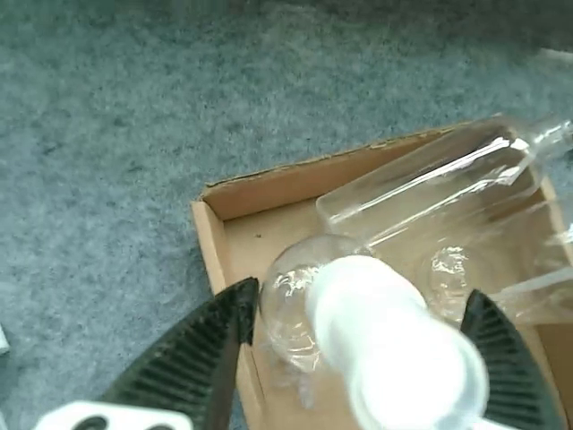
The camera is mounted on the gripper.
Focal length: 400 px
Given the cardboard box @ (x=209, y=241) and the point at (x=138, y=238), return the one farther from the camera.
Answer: point at (x=138, y=238)
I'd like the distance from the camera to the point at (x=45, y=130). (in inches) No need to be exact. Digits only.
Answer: 8
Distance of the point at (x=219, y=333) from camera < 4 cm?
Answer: no
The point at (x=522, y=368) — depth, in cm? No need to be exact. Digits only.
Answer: 8
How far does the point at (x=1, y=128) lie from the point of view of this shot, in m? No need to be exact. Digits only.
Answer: 0.20
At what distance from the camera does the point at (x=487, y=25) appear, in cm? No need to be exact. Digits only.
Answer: 25
